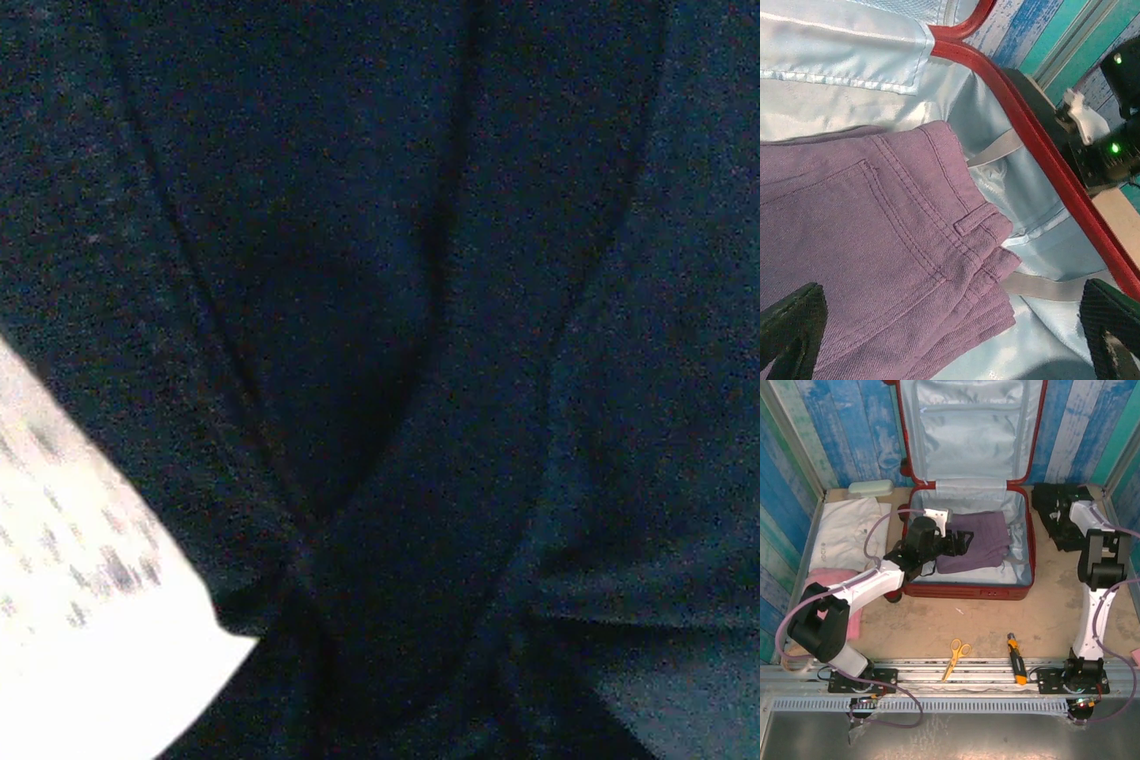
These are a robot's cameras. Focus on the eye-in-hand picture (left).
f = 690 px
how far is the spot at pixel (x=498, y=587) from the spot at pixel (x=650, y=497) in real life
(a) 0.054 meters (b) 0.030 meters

b

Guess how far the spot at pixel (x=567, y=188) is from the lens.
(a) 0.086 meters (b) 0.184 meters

a

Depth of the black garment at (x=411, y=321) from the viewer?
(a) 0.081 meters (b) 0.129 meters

a

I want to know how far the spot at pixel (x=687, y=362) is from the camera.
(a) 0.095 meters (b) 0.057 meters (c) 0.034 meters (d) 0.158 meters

a

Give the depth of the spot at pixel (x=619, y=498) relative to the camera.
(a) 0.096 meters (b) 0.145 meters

a

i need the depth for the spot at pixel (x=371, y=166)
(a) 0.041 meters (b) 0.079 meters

b

